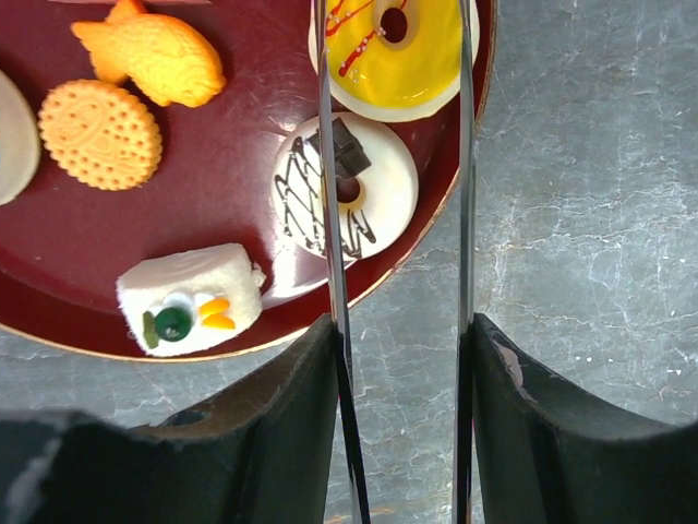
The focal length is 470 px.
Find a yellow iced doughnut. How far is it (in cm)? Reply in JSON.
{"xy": [390, 37], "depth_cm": 17.2}
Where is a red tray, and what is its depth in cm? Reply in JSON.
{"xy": [37, 253], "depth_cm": 23.3}
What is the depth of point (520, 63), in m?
0.223
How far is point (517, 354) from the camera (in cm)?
10.6
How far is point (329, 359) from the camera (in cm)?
11.0
